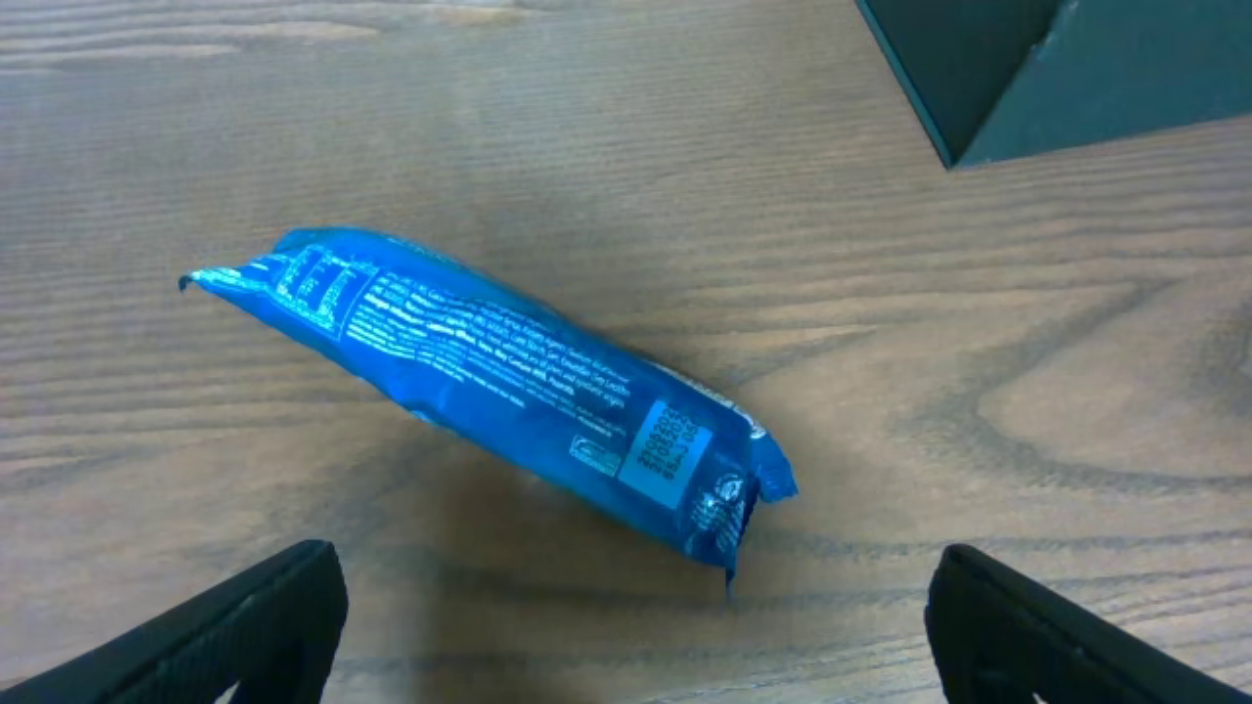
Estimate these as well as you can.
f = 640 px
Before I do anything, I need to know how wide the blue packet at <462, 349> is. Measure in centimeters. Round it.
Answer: My estimate is 4 cm.
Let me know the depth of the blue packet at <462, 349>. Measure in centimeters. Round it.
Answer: 18 cm, roughly.
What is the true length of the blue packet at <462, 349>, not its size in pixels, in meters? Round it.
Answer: Maybe 0.15 m.
